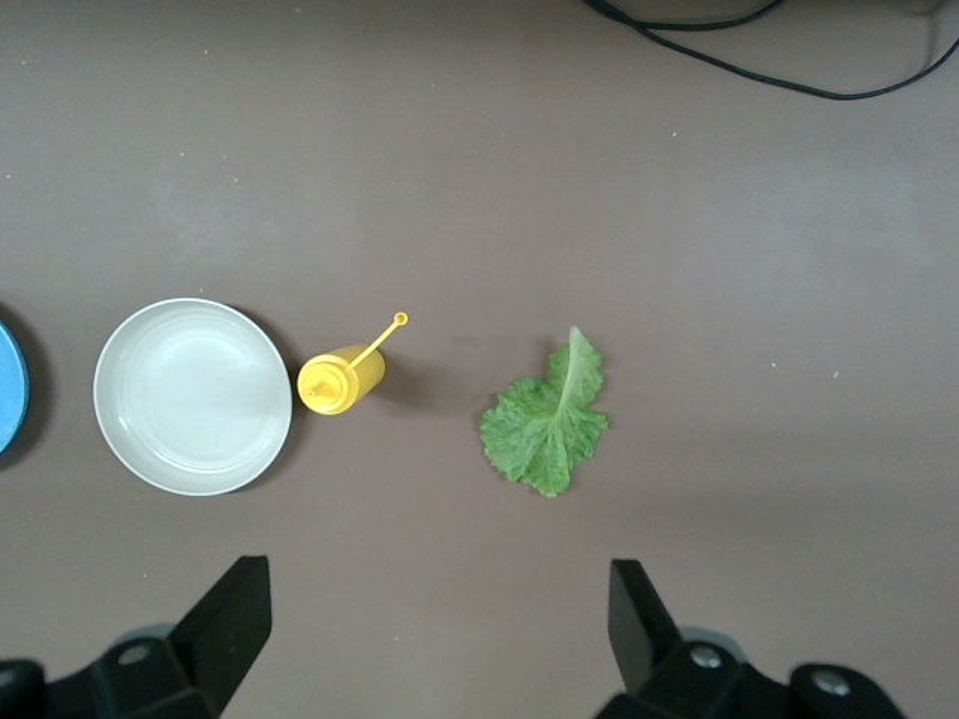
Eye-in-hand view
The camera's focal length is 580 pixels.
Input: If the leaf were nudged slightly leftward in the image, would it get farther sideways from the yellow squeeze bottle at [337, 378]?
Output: no
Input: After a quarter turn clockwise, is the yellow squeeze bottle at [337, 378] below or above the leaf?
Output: above
